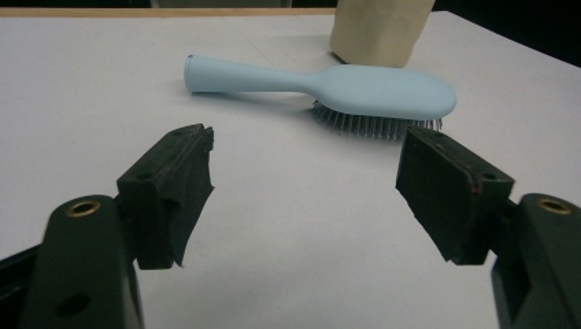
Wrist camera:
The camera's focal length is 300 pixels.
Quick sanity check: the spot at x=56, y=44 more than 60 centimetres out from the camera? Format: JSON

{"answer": false}

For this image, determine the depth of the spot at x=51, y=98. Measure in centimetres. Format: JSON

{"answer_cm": 22.7}

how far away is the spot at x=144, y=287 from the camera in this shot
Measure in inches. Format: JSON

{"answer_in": 5.4}

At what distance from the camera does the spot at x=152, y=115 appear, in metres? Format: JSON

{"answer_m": 0.231}

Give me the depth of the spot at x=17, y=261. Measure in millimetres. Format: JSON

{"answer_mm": 62}

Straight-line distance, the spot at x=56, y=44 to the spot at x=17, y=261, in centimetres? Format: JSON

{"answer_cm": 31.4}

